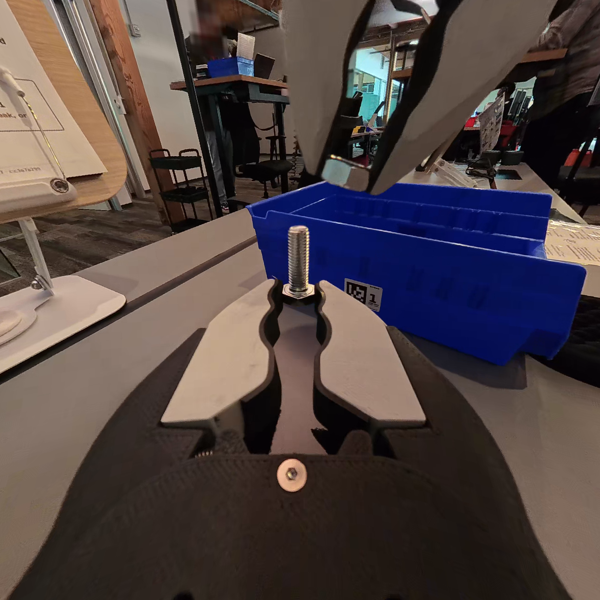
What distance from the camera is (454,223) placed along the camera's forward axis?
13.67 inches

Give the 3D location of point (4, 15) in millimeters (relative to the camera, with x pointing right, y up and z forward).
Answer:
(-237, 229, 202)

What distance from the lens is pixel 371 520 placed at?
0.044 meters

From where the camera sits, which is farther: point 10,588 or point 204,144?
point 204,144

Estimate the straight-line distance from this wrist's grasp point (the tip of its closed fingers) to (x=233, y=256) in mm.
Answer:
304

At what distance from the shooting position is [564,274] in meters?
0.153

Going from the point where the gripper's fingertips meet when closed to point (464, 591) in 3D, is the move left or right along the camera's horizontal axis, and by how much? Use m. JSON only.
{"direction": "right", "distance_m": 0.025}

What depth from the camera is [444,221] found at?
35.3cm

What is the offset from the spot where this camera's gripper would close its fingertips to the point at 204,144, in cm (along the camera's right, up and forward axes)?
(-63.1, 102.2, 152.2)

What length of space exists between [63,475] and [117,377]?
7.5 cm

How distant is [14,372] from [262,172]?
274.4 cm

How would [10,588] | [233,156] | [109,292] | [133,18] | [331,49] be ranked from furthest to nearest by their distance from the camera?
[133,18]
[233,156]
[109,292]
[10,588]
[331,49]

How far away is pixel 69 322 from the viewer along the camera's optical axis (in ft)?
0.914

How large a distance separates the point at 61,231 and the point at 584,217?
555.5 centimetres

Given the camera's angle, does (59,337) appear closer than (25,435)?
No

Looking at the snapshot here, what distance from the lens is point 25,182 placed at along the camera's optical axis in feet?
0.648

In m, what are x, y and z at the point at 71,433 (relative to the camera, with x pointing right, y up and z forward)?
(-0.163, -0.095, 0.179)

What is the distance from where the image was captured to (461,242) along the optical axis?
35.1 cm

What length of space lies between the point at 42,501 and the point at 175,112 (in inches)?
228.62

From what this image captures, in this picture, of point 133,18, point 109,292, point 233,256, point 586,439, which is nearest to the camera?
point 586,439

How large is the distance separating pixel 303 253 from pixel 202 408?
0.248 feet

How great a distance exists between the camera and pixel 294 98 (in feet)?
0.254

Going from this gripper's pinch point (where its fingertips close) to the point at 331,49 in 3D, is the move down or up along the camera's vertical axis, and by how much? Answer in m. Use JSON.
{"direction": "up", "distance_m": 0.057}

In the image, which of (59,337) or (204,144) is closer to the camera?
(59,337)

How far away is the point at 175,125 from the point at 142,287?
550.1cm

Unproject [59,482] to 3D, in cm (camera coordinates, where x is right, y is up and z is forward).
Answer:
(-14.7, -11.1, 15.4)

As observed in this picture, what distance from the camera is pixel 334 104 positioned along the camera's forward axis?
0.240 feet
